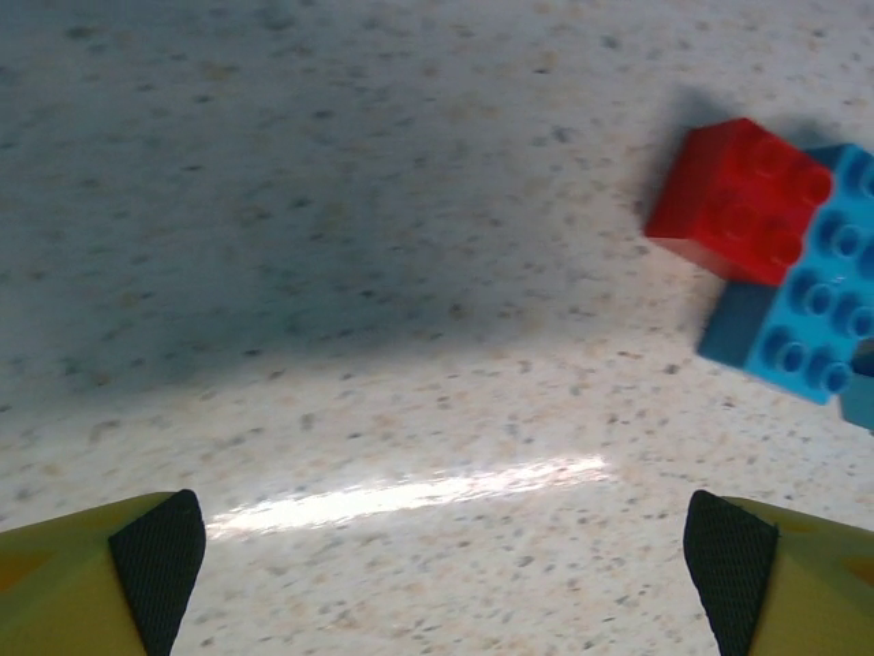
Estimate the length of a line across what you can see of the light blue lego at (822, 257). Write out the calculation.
True size: about 6.2 cm
Edge pixels: (767, 380), (869, 155)
Size in the image = sqrt((869 - 767)^2 + (380 - 155)^2) = 247 px
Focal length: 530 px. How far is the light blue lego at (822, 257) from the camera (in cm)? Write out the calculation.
Depth = focal length * true size / size in the image = 530 * 6.2 / 247 = 13.3 cm
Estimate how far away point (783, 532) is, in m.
0.07
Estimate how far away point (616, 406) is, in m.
0.15
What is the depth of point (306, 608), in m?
0.14
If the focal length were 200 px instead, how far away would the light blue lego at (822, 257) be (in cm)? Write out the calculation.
Depth = focal length * true size / size in the image = 200 * 6.2 / 247 = 5.0 cm
